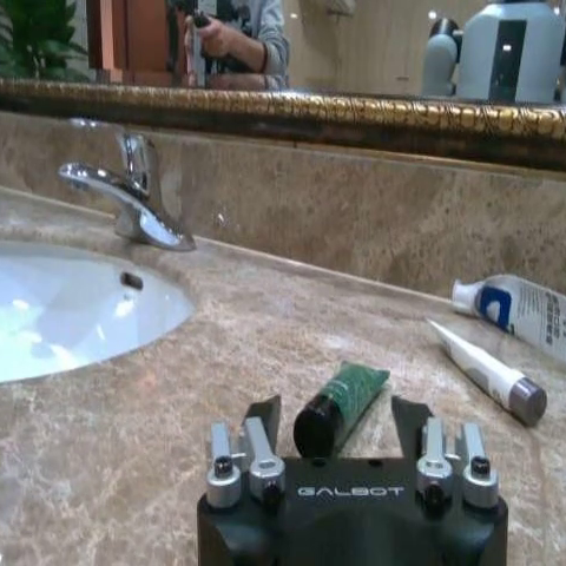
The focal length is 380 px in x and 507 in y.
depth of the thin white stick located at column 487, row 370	0.297 metres
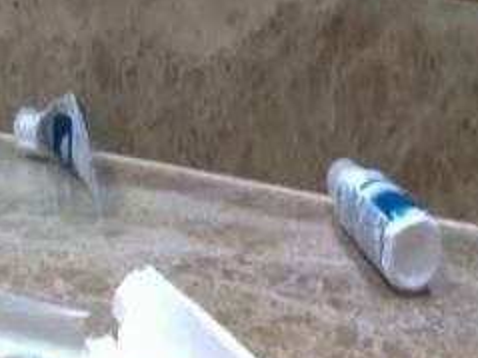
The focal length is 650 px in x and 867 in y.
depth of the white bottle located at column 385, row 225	0.381 metres
